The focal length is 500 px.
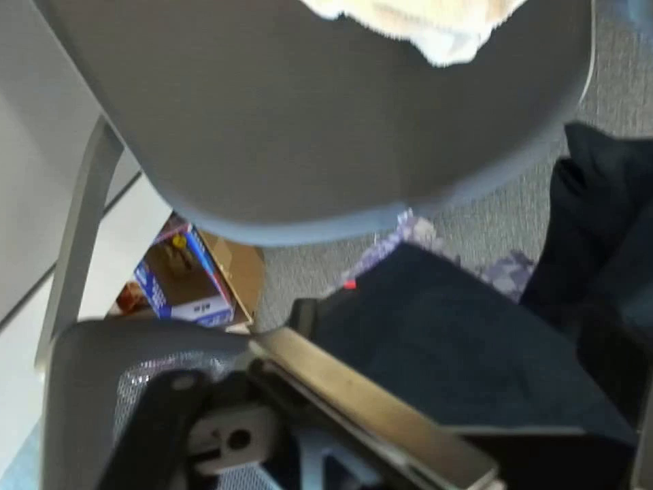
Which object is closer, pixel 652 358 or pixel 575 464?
pixel 575 464

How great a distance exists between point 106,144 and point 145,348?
0.234 metres

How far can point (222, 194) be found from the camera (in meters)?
0.542

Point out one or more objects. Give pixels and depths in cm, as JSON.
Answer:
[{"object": "brown box", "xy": [242, 272], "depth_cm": 132.7}, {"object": "floor", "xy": [300, 272], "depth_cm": 150.9}]

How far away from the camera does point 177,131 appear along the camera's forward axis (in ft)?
1.657

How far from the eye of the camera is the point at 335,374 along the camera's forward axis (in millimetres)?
101

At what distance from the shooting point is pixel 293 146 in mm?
507

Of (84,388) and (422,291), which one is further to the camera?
(84,388)

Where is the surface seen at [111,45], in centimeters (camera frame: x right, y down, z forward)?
(-19.3, -17.9, 46.3)

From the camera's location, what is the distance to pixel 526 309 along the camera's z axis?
0.903ft

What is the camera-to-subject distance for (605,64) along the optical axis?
1095mm

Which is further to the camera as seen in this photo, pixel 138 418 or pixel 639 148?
pixel 639 148

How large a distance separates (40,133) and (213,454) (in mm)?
705

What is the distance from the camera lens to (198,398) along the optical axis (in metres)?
0.100

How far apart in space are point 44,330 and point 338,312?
0.230 meters

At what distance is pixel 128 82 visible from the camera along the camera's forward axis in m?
0.480

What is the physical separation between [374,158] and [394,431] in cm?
44.3

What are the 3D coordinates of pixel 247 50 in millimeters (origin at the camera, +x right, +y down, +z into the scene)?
(-71, -176, 459)
